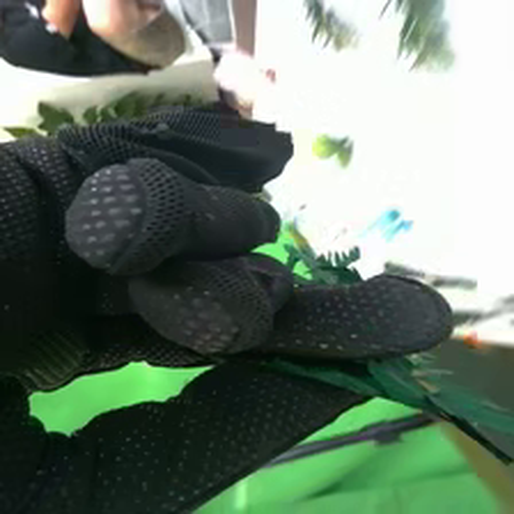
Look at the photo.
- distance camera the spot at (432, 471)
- 1149 mm
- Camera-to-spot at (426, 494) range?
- 1115 mm
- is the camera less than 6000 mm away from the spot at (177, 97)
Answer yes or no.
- yes
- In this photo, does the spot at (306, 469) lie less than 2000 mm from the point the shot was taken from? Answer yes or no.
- yes
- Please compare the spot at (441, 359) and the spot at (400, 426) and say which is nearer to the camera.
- the spot at (441, 359)
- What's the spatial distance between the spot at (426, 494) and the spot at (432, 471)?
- 83 mm
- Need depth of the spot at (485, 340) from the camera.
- 225 mm
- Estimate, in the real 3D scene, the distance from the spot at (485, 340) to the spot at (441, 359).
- 80 mm
